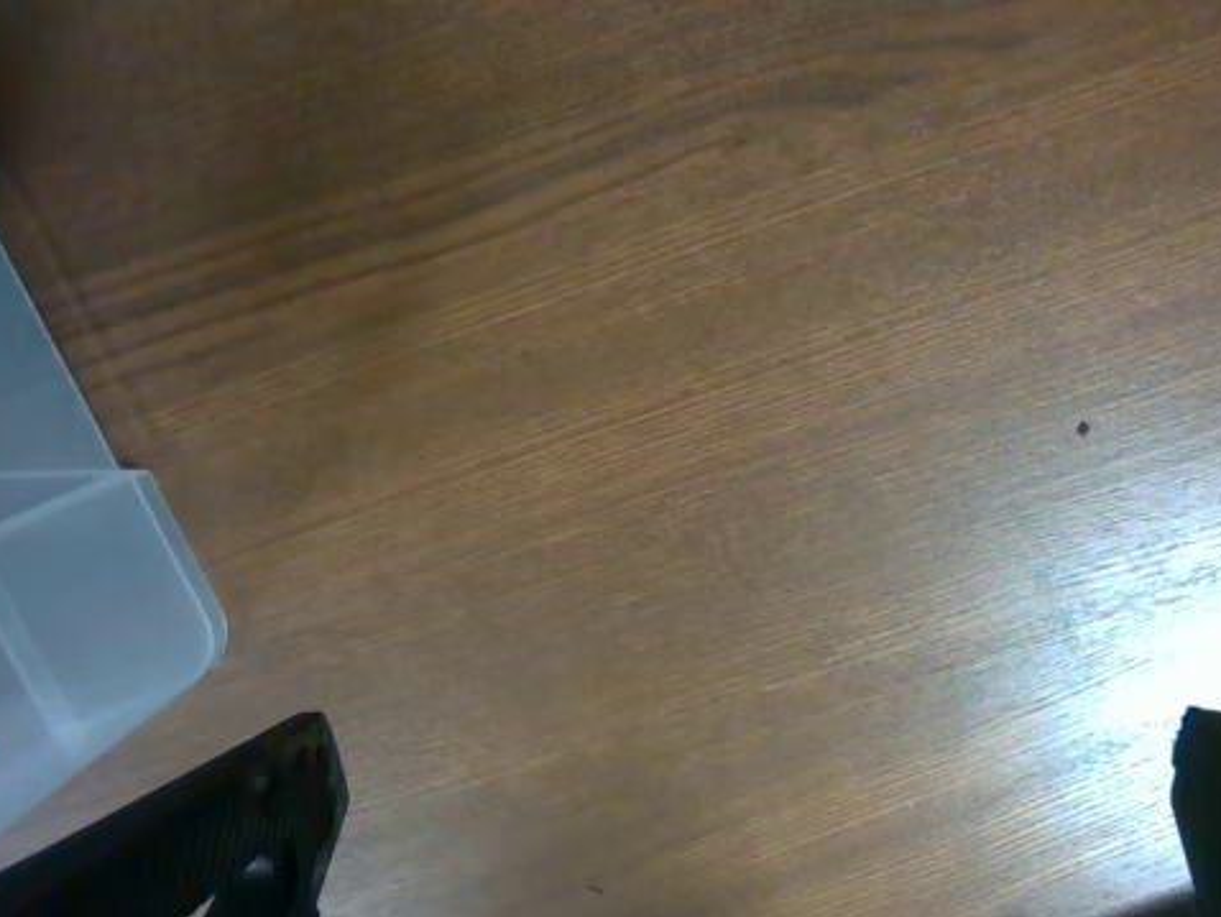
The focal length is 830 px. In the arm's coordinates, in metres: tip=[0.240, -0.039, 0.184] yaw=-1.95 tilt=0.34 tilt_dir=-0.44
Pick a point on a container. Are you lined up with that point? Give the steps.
Container: at (72, 604)
Going straight down, the gripper lands at: (728, 510)
Error right in the picture ≈ -0.229 m
Error up in the picture ≈ -0.035 m
Picture right, in the arm's axes = (cos(yaw), sin(yaw)) = (cos(-1.95), sin(-1.95)) = (-0.370, -0.929)
Picture up, in the arm's axes = (-sin(yaw), cos(yaw)) = (0.929, -0.370)
Move = error right × picture right + error up × picture up = -0.229 × (-0.370, -0.929) + (-0.035) × (0.929, -0.370) = (0.052, 0.226) m
Goal = tip + move = (0.240, -0.039) + (0.052, 0.226) = (0.292, 0.187) m
Distance to move = √(0.052² + 0.226²) = 0.232 m
Lined up (within 0.02 m)? 0.232 ≥ 0.02, so no
